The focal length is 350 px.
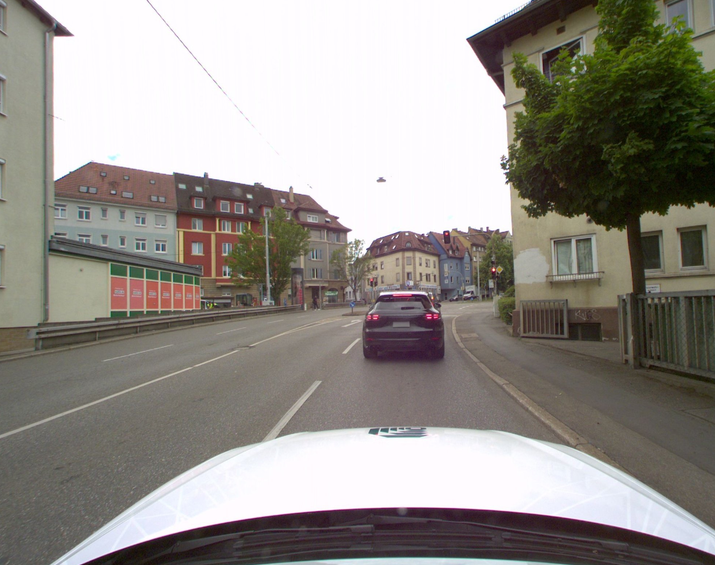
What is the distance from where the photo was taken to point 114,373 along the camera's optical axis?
811 centimetres

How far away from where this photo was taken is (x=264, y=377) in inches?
274

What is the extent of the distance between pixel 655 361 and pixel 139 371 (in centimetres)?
980

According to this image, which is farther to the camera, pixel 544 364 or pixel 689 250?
pixel 689 250

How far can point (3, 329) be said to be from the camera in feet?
42.9

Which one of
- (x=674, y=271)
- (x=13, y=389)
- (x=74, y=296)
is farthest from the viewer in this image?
(x=74, y=296)

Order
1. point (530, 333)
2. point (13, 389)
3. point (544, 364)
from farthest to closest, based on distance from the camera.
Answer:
point (530, 333), point (13, 389), point (544, 364)

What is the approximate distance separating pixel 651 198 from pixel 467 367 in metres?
4.33

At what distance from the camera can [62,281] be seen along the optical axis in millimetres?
15309

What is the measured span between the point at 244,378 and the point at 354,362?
2.36 meters

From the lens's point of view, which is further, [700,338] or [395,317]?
[395,317]

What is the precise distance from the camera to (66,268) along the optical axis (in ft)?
50.9

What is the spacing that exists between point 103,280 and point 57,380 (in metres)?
11.2

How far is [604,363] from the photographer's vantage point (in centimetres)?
584

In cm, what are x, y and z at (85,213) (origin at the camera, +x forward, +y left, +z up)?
(5018, 3497, 869)

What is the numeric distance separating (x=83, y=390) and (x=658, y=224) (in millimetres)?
13146

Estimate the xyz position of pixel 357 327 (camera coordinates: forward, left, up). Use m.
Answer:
(16.74, -0.07, -2.10)

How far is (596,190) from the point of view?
5.09 metres

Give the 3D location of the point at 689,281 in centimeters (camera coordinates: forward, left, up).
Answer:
(800, -829, 4)

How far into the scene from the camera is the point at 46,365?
9.76 meters

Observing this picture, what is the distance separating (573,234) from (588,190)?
5314 mm

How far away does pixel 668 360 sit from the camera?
4.65 meters

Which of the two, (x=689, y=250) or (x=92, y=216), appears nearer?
(x=689, y=250)
